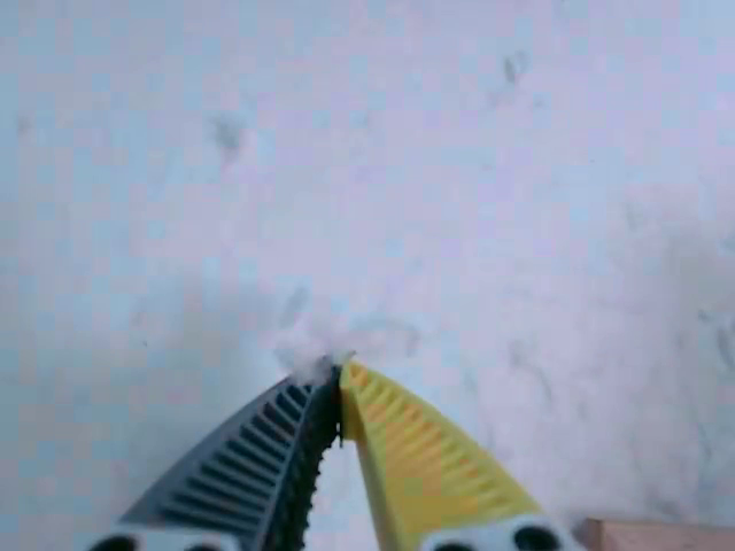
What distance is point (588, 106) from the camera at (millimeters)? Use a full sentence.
By my estimate, point (588, 106) is 212 mm from the camera.
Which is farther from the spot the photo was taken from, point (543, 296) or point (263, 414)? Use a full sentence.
Looking at point (543, 296) and point (263, 414), the one further back is point (543, 296).
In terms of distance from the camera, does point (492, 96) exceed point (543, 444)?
yes
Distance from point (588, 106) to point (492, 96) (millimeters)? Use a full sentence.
In the real scene, point (492, 96) and point (588, 106) are separated by 41 mm, point to point.
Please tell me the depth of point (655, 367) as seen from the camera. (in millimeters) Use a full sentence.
The camera's distance to point (655, 367) comes out to 177 mm.
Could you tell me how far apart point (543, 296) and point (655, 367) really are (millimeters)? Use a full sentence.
The 3D distance between point (543, 296) and point (655, 367) comes to 44 mm.
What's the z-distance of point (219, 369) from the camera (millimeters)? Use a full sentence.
From the lens, point (219, 369) is about 156 mm away.
